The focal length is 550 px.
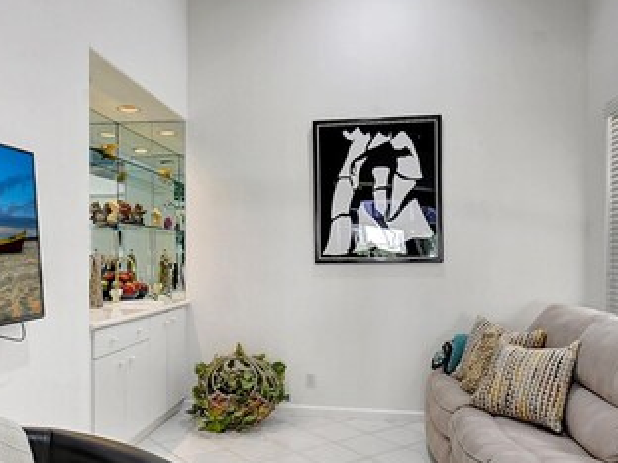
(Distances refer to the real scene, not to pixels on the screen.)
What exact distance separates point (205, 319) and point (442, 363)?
6.62ft

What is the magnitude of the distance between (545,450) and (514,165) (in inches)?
99.9

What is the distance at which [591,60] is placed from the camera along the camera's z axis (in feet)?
14.2

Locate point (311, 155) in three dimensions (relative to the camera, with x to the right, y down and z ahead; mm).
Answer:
(16, -615, 4611)

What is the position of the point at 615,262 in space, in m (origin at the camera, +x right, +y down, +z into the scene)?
(2.14, 0.23, 3.91)

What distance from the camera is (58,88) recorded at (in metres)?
2.81

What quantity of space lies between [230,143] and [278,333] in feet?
5.48

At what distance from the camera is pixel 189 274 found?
4.73m

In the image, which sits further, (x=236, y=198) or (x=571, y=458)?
(x=236, y=198)

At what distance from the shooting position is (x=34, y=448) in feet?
6.21

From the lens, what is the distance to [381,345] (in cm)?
448

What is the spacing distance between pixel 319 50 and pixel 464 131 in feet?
4.46

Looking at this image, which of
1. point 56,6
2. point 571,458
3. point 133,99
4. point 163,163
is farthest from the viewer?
point 163,163

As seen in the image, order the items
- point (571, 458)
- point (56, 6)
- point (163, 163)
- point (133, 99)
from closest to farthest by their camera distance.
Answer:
point (571, 458), point (56, 6), point (133, 99), point (163, 163)

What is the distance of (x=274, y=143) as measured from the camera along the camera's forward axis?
468 cm

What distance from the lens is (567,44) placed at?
4.44m

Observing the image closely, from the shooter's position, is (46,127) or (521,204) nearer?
(46,127)

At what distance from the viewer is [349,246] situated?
14.8 feet

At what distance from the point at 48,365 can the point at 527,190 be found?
3.63 meters

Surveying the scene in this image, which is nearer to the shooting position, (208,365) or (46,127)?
(46,127)

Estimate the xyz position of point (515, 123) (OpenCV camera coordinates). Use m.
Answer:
(1.62, -0.83, 4.45)

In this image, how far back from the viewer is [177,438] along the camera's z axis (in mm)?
3874

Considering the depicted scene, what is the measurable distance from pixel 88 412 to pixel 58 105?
1655 millimetres
